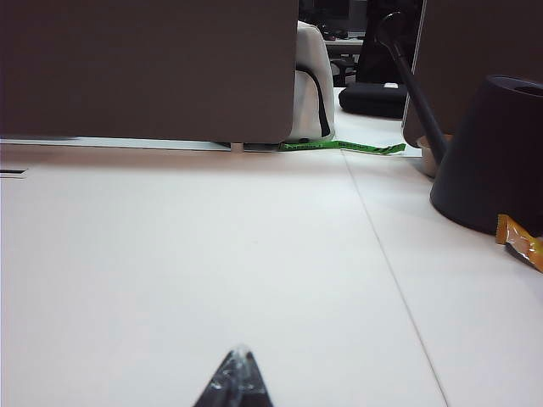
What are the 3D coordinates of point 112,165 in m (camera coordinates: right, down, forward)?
(-0.273, -0.061, 0.646)

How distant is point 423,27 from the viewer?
61.8 cm

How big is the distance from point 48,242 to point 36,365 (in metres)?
0.18

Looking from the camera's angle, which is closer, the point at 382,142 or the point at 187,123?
the point at 187,123

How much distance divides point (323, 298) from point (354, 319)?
36 mm

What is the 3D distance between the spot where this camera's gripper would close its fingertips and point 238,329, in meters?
0.24

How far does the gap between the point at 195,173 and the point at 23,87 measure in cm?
34.3

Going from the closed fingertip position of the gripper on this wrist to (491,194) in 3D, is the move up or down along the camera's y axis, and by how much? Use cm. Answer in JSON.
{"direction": "up", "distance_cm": 4.6}

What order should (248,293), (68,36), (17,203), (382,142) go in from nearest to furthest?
(248,293) < (17,203) < (68,36) < (382,142)

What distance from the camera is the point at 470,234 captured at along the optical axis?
0.48m

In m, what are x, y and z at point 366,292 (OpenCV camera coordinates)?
(0.087, 0.087, 0.370)

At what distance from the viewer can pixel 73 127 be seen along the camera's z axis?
0.70m

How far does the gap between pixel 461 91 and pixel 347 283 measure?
0.46m

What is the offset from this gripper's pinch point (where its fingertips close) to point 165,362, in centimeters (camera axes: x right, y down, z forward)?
(-7.5, 8.3, 19.5)

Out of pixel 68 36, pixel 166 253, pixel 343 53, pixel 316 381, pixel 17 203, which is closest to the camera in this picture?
pixel 316 381

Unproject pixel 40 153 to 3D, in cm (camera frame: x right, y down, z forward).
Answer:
(-41.7, -8.7, 68.6)

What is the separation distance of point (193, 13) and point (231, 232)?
373 millimetres

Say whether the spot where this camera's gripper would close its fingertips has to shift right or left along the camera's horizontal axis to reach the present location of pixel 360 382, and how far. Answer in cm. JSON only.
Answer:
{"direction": "right", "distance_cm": 6.9}

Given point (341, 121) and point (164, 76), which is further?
point (341, 121)

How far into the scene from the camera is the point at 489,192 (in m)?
0.47

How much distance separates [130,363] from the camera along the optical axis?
289 millimetres

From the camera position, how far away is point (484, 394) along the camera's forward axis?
0.27 meters

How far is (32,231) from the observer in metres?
0.45

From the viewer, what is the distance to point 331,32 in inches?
144.92

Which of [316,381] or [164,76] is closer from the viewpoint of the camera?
[316,381]

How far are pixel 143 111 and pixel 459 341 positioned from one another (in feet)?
1.96

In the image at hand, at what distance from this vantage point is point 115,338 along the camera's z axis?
0.31m
